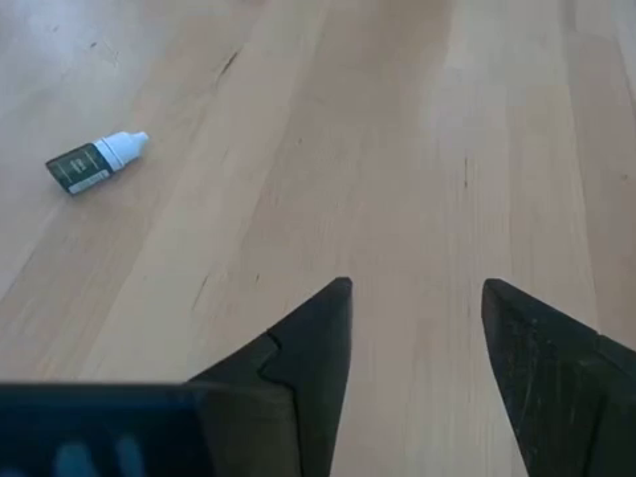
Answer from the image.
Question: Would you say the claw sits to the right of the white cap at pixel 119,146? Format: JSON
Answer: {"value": true}

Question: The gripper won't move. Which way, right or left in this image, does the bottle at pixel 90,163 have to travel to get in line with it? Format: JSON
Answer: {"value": "right"}

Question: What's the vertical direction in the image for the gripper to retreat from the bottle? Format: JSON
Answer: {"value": "down"}

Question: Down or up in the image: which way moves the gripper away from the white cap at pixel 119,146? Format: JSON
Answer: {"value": "down"}

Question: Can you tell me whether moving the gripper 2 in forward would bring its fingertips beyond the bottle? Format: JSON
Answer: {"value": false}

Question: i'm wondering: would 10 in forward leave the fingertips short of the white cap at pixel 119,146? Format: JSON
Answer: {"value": false}

